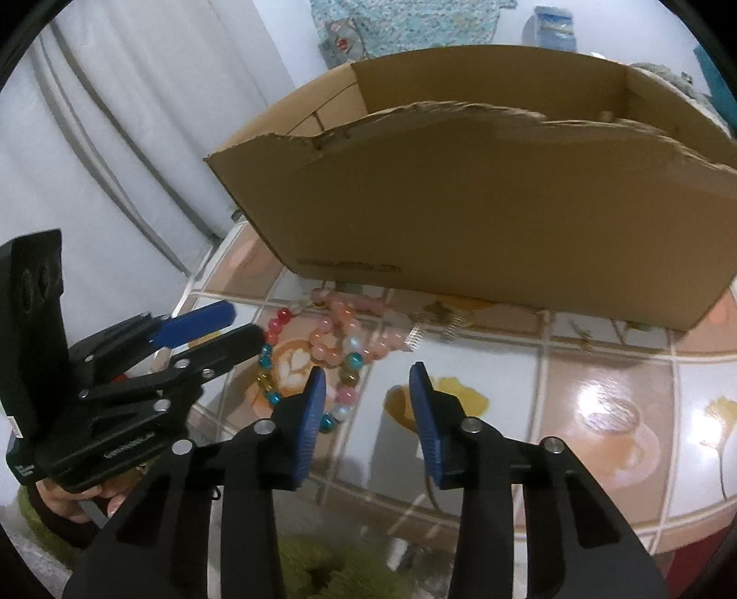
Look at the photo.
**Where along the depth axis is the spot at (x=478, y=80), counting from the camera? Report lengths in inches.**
~7.6 in

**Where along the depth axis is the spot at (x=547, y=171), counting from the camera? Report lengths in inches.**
~2.9 in

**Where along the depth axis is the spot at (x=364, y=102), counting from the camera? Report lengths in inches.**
~10.2 in

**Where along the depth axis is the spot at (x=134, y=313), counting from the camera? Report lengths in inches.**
~35.3 in

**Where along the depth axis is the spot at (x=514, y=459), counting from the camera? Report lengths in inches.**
~2.5 in

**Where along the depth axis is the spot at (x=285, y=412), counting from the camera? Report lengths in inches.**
~3.5 in

